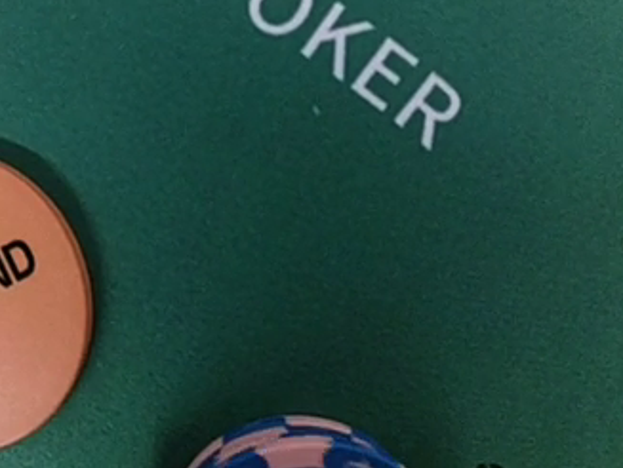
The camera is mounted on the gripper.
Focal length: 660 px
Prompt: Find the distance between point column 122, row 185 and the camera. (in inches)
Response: Roughly 3.8 in

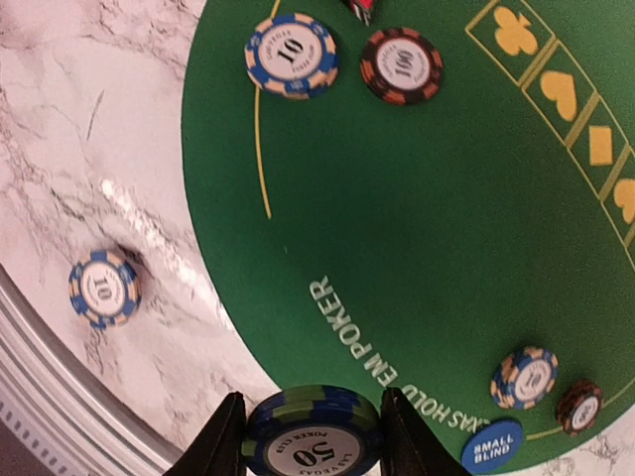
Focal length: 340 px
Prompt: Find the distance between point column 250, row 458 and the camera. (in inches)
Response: Roughly 3.2 in

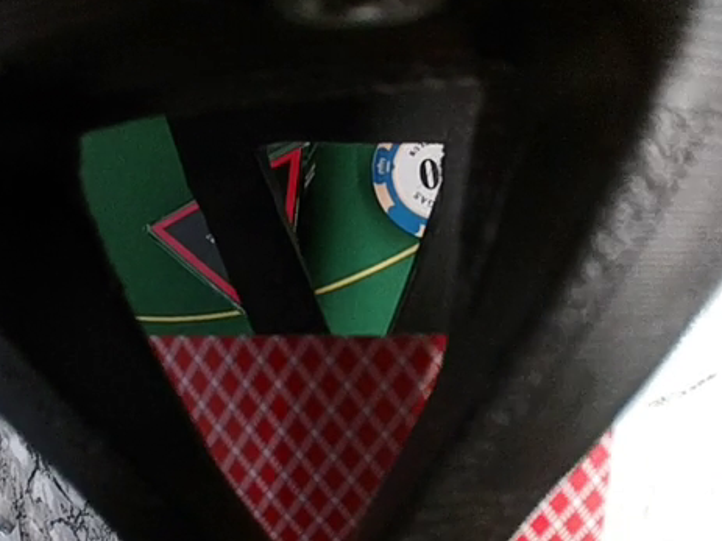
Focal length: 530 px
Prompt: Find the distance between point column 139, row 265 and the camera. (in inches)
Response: Roughly 7.4 in

